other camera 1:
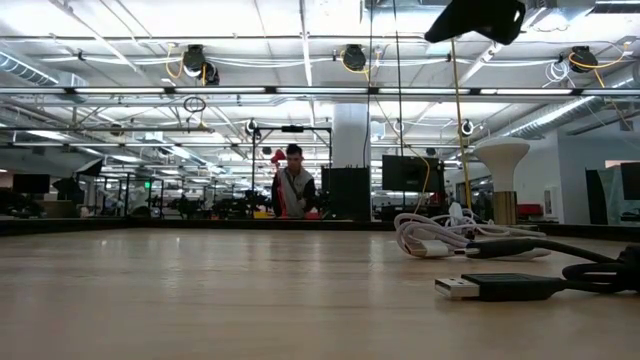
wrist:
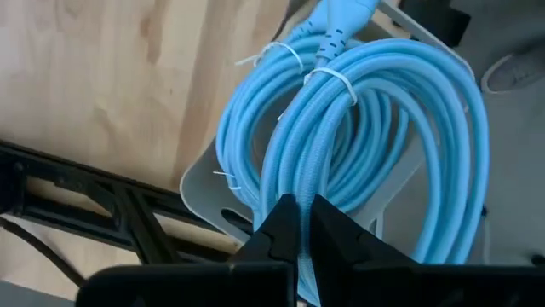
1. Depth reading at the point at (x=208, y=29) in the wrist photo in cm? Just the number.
25.1
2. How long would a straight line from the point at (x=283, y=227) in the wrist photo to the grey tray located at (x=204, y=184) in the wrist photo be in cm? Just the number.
15.0
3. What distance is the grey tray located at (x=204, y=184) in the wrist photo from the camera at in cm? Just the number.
21.5
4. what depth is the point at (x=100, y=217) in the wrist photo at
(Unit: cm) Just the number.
29.6
